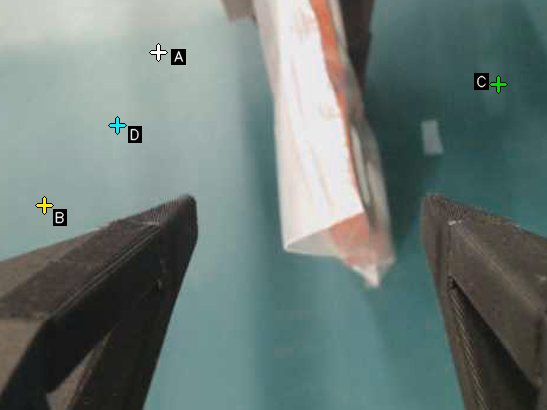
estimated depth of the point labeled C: 388 millimetres
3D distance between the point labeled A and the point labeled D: 48 millimetres
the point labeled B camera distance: 426 millimetres
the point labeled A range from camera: 433 millimetres
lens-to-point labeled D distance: 428 millimetres
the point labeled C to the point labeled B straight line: 250 millimetres
